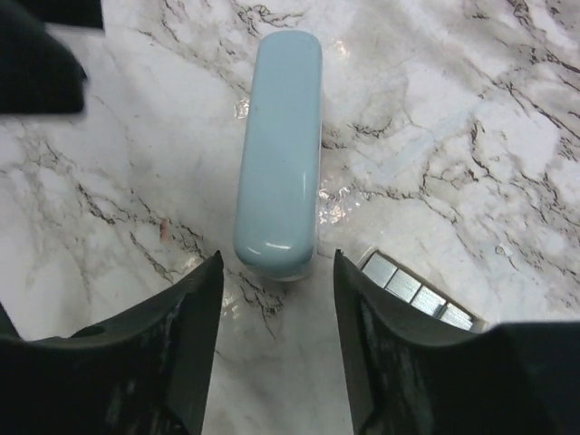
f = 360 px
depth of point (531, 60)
0.176 m
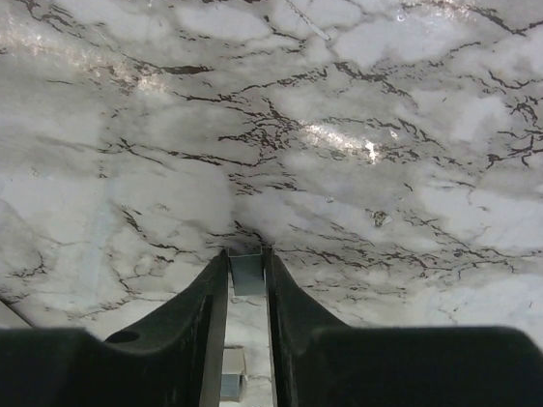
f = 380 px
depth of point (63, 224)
0.135 m
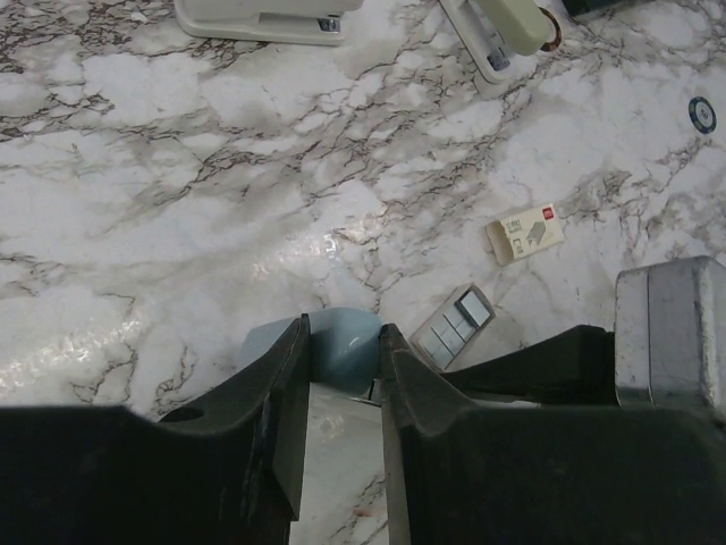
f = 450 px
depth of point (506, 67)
0.343 m
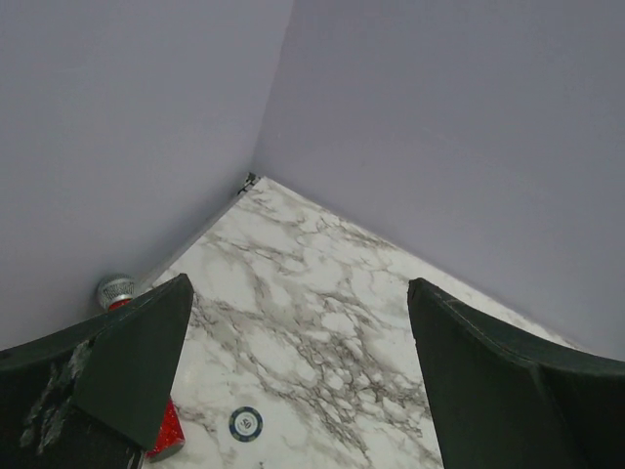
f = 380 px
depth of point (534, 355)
0.075 m
